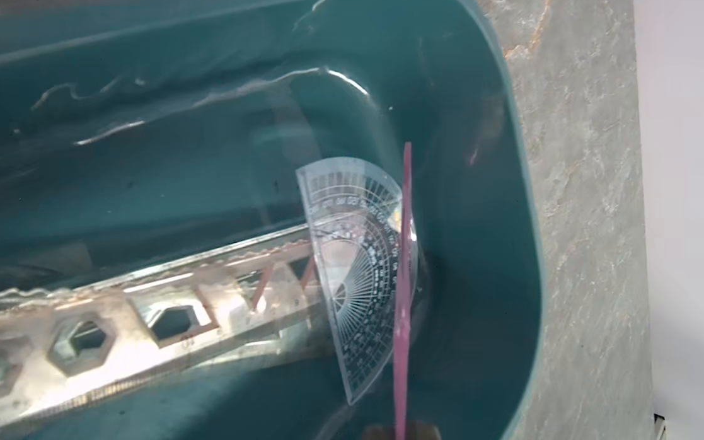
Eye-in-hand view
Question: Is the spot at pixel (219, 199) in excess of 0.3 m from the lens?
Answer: no

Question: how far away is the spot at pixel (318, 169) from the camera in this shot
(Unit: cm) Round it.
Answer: That's 16 cm.

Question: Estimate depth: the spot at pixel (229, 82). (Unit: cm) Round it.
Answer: It's about 14 cm away.

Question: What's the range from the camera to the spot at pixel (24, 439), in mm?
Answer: 120 mm or so.

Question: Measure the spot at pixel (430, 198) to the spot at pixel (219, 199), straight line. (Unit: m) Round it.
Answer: 0.10 m or so.

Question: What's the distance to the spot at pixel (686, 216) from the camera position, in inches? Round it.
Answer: Roughly 19 in from the viewpoint.

